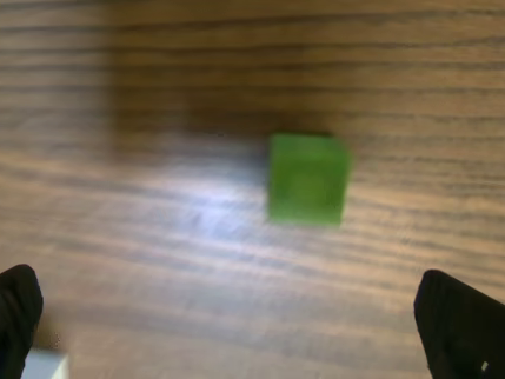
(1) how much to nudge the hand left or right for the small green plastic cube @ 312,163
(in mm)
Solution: Right by 30 millimeters.
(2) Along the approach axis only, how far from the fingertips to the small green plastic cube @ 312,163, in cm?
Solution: Roughly 4.9 centimeters.
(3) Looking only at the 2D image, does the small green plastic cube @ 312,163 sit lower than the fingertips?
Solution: No.
